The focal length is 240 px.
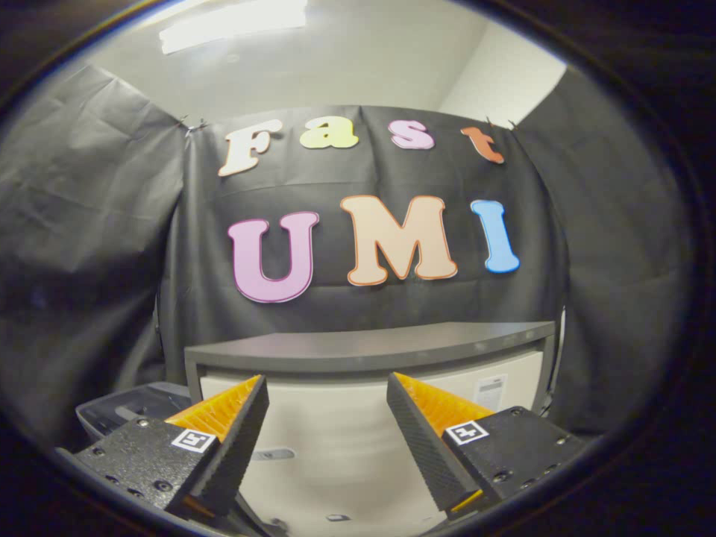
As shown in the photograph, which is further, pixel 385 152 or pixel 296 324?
pixel 385 152

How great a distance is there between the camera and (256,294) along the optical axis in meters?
0.444

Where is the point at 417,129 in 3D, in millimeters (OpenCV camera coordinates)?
(171, -425, 543)

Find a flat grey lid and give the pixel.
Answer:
(368,347)

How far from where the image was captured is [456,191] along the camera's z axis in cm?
48.9

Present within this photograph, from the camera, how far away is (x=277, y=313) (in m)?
0.436

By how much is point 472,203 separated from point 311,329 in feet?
1.477

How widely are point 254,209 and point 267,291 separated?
207 millimetres

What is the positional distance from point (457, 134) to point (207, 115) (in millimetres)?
836

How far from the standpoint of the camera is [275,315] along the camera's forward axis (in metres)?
0.436

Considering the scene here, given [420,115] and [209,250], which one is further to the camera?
[420,115]

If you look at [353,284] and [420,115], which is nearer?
[353,284]

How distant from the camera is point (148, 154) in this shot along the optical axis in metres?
0.511

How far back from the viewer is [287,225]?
0.463 m

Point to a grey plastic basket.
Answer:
[133, 410]

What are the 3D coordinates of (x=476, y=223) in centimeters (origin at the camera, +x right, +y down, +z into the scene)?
(25.5, -11.1, 47.5)

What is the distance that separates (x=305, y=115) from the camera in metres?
0.554

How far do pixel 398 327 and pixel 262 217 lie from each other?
36.4cm

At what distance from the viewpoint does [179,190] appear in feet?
1.691
